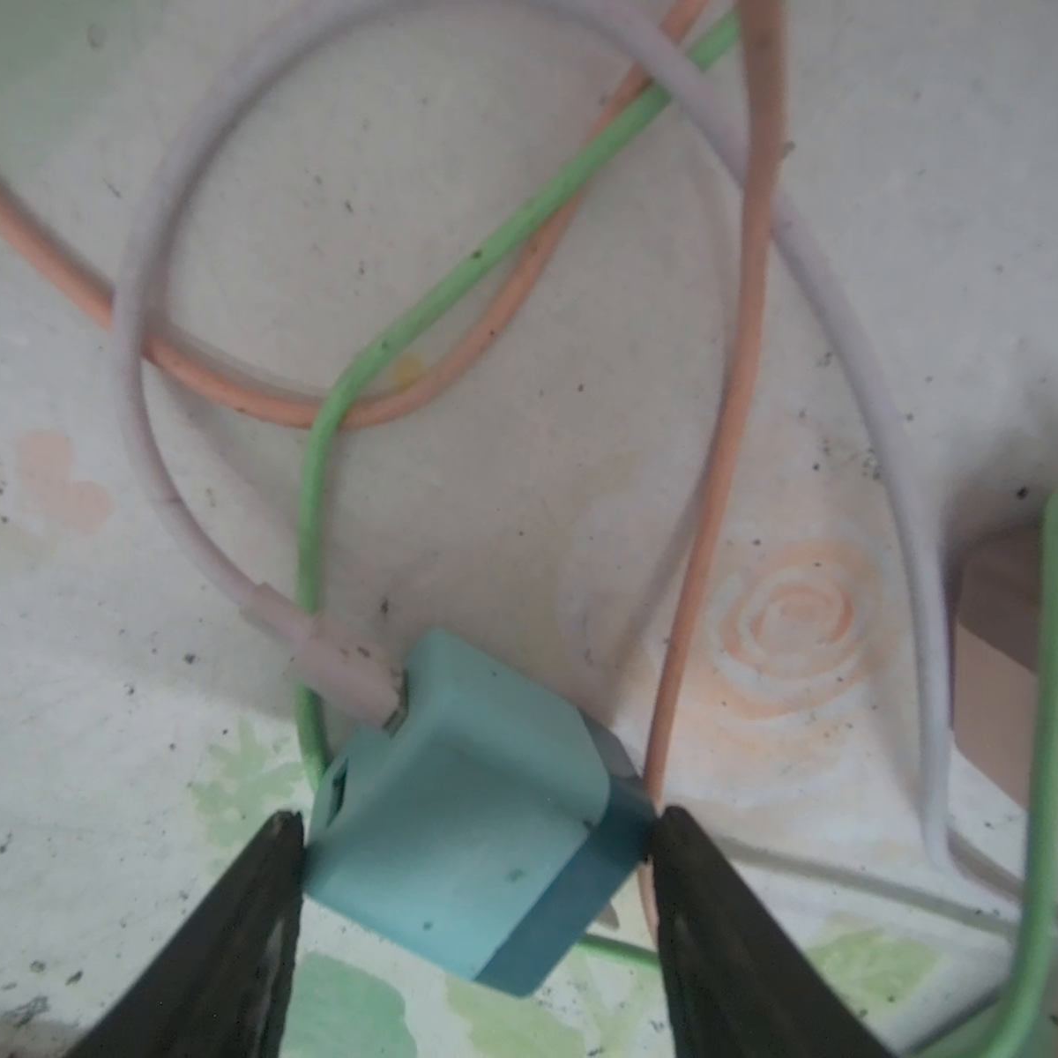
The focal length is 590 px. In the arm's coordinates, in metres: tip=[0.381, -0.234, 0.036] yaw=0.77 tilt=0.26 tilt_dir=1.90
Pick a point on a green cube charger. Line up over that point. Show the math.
Green cube charger: pixel (480, 828)
Going straight down, the gripper lands at: (476, 853)
Offset right in the picture ≈ 0.001 m
Offset up in the picture ≈ 0.009 m
Picture right, in the arm's axes = (cos(yaw), sin(yaw)) = (cos(0.77), sin(0.77)) = (0.718, 0.696)
Picture up, in the arm's axes = (-sin(yaw), cos(yaw)) = (-0.696, 0.718)
Move = offset right · picture right + offset up · picture up = 0.001 · (0.718, 0.696) + 0.009 · (-0.696, 0.718) = (-0.006, 0.007) m
New position = tip + move = (0.381, -0.234) + (-0.006, 0.007) = (0.375, -0.227) m
Length of the move = √((-0.006)² + 0.007²) = 0.009 m
Lined up already (within 0.02 m)? 0.009 < 0.02, so yes
